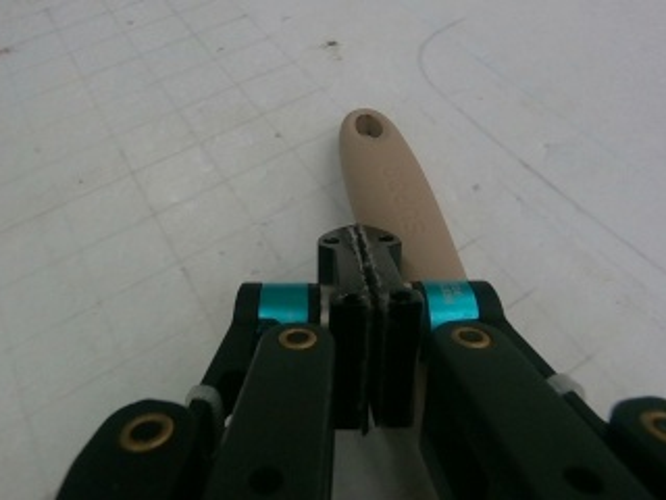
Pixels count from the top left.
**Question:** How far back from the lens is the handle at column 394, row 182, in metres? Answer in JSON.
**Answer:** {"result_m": 0.10}

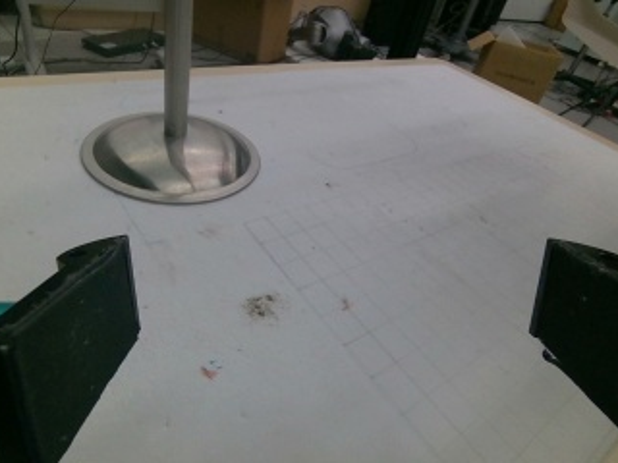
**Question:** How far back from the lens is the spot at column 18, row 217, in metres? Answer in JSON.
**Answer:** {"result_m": 0.27}

